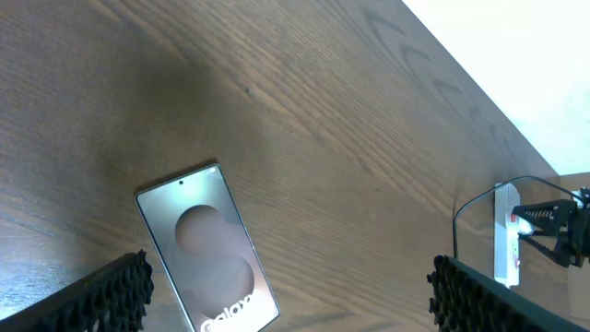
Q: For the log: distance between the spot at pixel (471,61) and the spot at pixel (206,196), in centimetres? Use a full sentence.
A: The 3D distance between the spot at pixel (471,61) and the spot at pixel (206,196) comes to 62.1 cm.
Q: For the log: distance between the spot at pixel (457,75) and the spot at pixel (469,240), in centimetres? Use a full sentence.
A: The 3D distance between the spot at pixel (457,75) and the spot at pixel (469,240) comes to 33.4 cm.
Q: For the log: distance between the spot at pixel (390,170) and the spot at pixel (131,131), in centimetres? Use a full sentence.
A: The 3D distance between the spot at pixel (390,170) and the spot at pixel (131,131) comes to 33.9 cm.
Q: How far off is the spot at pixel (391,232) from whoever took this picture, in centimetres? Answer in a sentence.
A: The distance between the camera and the spot at pixel (391,232) comes out to 42.2 cm.
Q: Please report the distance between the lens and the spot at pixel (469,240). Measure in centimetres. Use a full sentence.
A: Along the camera's viewing axis, the spot at pixel (469,240) is 54.7 cm out.
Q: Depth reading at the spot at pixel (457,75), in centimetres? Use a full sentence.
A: The camera sees the spot at pixel (457,75) at a depth of 62.0 cm.
